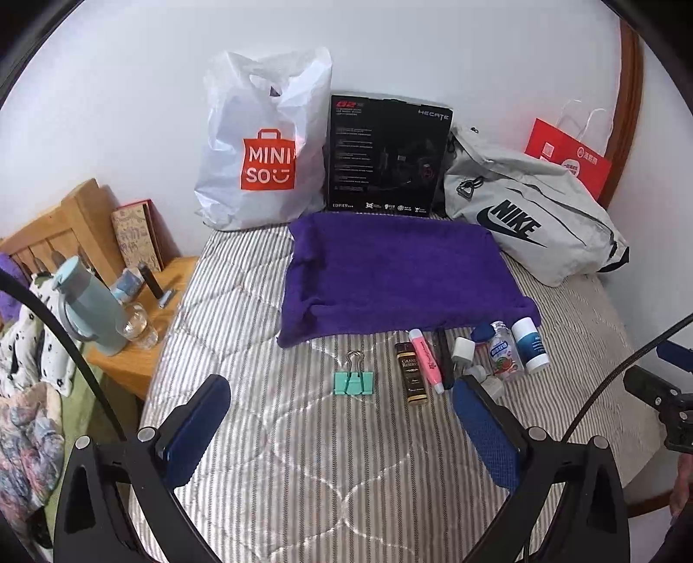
Would you say point (x=205, y=223) sits under 300 mm away from the camera?
A) Yes
B) No
B
Give me the depth of point (x=163, y=409).
A) 480 mm
B) 249 mm
B
How far back from the lens is point (x=141, y=283)?
A) 1272 mm
B) 598 mm
B
How distant is point (x=141, y=283) from point (x=183, y=273)?
A) 76 mm
B) 140 mm
C) 470 mm
D) 256 mm
B
What's the depth to point (x=341, y=375)?
A) 1132 mm
B) 571 mm
C) 288 mm
D) 2245 mm
C
